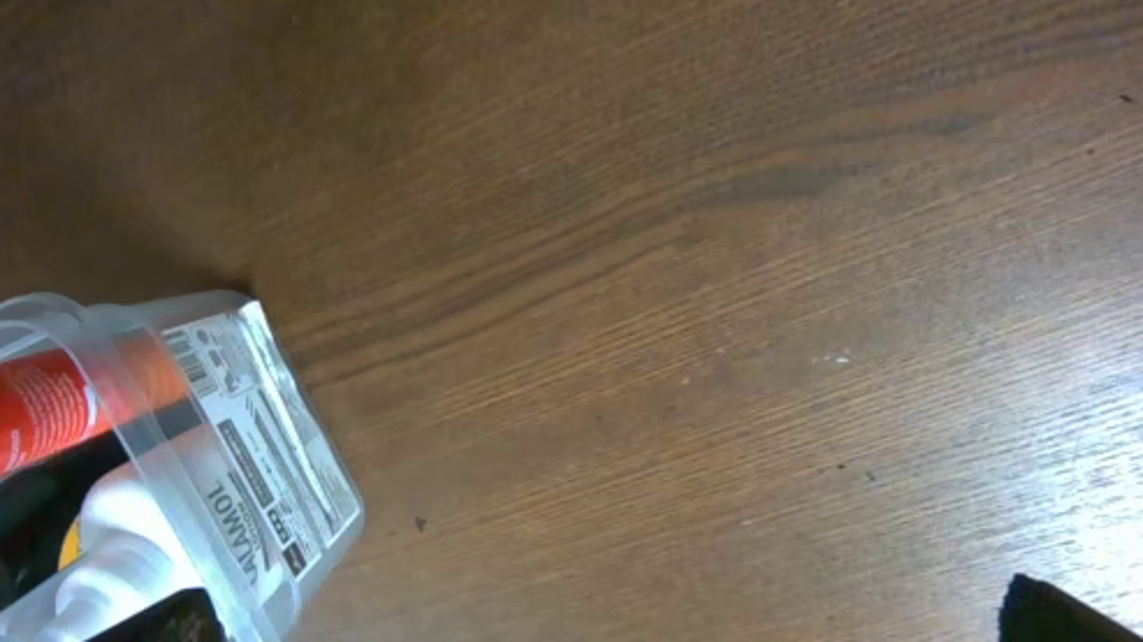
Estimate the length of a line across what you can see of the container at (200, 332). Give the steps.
Physical size ≈ 12.7 cm
Edge pixels: (13, 300), (319, 584)
Size in pixels = sqrt((319 - 13)^2 + (584 - 300)^2) = 417 px
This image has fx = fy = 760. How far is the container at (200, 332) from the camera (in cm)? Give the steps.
Depth = focal length * physical size / size in pixels = 760 * 12.7 / 417 = 23.1 cm
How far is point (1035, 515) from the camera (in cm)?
27.4
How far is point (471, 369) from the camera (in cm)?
28.9
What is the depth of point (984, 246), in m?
0.254
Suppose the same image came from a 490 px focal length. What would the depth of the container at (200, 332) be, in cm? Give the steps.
Depth = focal length * physical size / size in pixels = 490 * 12.7 / 417 = 14.9 cm
